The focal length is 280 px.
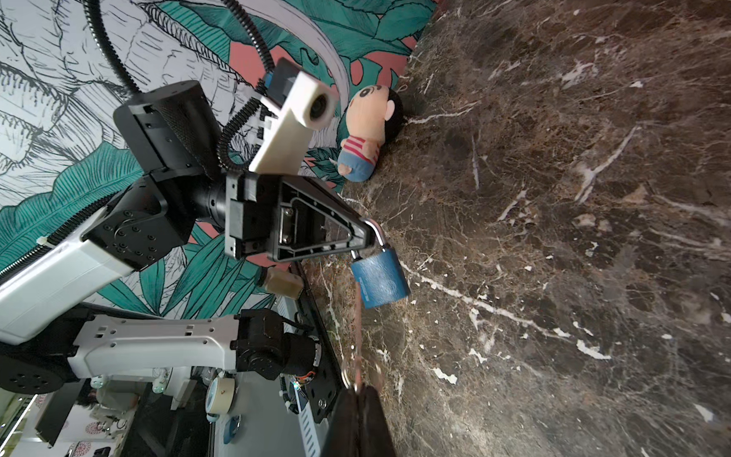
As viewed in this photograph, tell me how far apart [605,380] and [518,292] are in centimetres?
8.7

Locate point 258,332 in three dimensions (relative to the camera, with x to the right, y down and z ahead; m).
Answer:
(-0.164, 0.150, 0.419)

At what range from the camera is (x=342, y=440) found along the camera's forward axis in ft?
0.21

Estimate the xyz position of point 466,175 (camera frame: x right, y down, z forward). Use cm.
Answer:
(13.3, -6.4, 38.3)

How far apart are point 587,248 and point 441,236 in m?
0.16

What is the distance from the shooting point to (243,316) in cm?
43.6

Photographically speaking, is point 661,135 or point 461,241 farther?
point 461,241

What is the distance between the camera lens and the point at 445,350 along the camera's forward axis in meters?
0.31

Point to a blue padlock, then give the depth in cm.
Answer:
(380, 280), 20.2 cm

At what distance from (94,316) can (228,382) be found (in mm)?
479

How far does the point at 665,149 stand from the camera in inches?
9.14

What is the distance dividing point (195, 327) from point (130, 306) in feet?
1.28

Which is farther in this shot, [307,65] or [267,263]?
[267,263]

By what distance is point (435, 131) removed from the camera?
470 millimetres

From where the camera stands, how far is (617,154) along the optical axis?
25.6 centimetres

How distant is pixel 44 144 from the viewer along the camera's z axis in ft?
1.60

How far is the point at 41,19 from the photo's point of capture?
438mm

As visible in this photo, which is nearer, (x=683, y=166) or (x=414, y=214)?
(x=683, y=166)
